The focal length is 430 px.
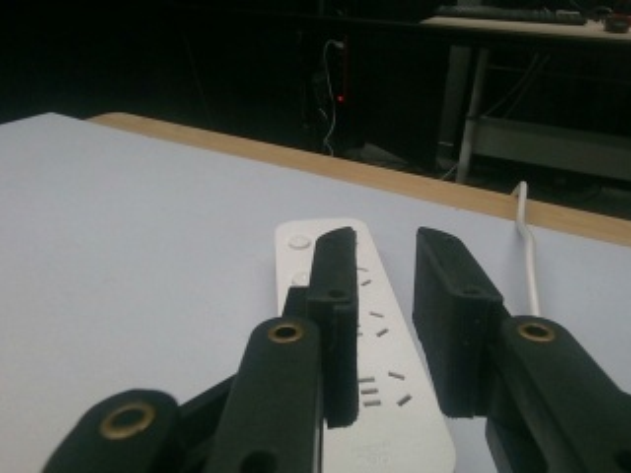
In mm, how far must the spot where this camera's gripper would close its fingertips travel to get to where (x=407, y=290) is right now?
197

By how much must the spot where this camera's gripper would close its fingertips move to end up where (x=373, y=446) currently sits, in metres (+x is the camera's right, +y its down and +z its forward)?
(0.008, 0.076, 0.056)

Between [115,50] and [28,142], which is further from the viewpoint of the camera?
[115,50]

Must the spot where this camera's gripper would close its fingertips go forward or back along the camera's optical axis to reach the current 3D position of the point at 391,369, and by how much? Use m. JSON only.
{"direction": "forward", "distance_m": 0.090}

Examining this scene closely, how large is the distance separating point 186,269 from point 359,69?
2.03m

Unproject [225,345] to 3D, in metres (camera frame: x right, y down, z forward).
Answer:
(-0.053, 0.065, 0.256)

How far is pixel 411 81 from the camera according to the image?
2.00 meters

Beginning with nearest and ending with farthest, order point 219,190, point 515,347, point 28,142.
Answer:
point 515,347 → point 219,190 → point 28,142

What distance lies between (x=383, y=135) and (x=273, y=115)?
70.6cm

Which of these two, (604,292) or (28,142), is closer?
(604,292)

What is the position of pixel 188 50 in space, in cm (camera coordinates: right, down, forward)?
(-45.7, -67.3, 156.8)

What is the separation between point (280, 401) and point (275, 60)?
1.73m

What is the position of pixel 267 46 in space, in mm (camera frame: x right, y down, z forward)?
(-178, -709, 1603)

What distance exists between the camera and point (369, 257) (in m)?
0.28

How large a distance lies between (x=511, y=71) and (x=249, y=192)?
1.78 metres

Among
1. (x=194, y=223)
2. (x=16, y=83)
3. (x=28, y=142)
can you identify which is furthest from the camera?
(x=16, y=83)

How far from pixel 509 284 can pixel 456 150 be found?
1826mm

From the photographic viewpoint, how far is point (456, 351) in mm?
75

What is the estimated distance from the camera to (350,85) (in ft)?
7.27

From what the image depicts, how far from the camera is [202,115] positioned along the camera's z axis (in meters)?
1.69

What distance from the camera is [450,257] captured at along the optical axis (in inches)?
3.42

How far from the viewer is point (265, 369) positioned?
6.1cm

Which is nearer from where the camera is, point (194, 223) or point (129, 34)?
point (194, 223)

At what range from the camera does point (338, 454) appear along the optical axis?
0.542 ft

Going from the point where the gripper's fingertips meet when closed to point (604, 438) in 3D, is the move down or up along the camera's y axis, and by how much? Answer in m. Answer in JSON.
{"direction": "down", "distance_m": 0.017}

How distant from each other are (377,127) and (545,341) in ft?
7.38

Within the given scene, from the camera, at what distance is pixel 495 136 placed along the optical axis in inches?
66.62
